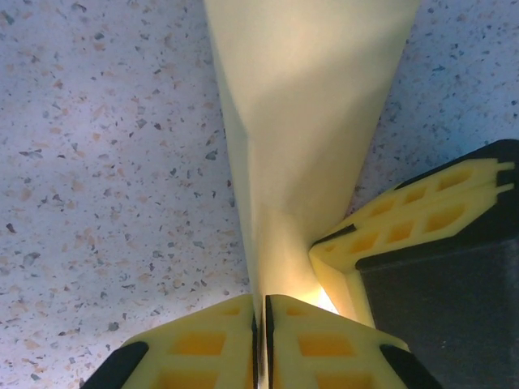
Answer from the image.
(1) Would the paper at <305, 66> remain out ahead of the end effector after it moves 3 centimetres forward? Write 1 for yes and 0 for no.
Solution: 1
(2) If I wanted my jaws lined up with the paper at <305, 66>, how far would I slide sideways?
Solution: Just about 0.014 metres to the right.
